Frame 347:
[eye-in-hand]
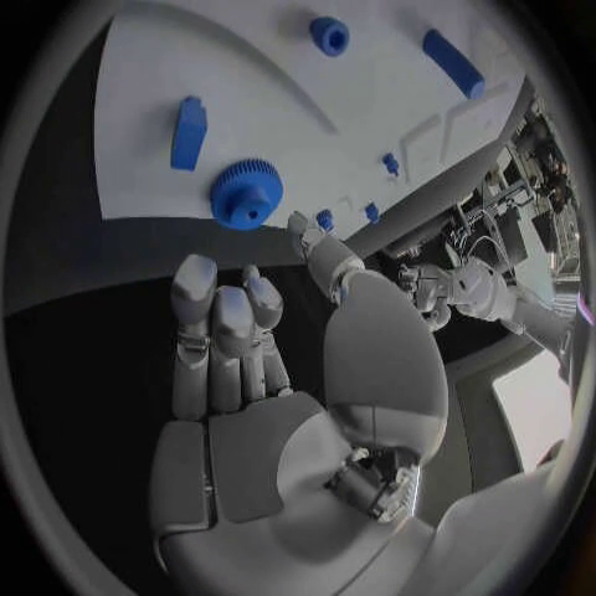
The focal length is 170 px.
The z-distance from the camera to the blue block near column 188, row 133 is 4.9 cm.
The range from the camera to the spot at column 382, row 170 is 16.6 cm.
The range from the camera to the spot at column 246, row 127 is 8.1 cm.
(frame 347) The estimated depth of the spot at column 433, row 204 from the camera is 37.0 cm.
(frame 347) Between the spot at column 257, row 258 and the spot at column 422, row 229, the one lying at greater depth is the spot at column 422, row 229.
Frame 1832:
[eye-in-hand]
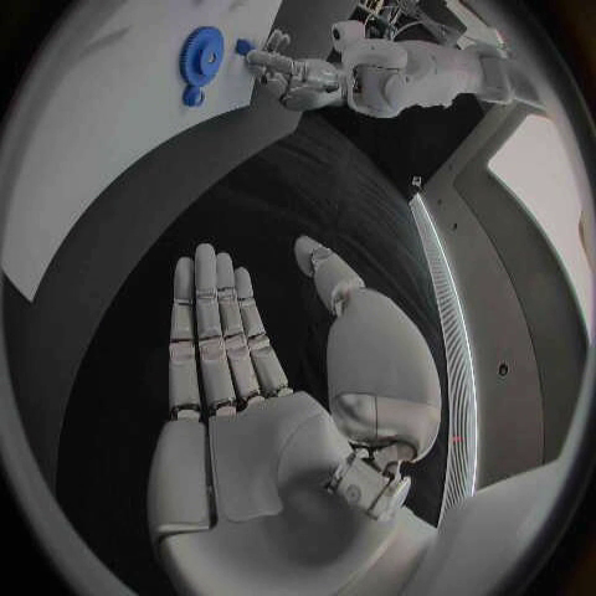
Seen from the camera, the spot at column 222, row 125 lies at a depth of 23.1 cm.
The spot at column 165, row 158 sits 15.9 cm from the camera.
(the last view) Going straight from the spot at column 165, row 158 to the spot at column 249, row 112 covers 21.9 cm.
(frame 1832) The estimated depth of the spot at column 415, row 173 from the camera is 213.0 cm.
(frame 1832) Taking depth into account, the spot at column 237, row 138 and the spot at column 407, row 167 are 313.7 cm apart.
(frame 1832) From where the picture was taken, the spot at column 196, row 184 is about 26.7 cm away.
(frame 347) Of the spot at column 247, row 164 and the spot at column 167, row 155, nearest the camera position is the spot at column 167, row 155.
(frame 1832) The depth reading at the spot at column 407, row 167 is 213.7 cm.
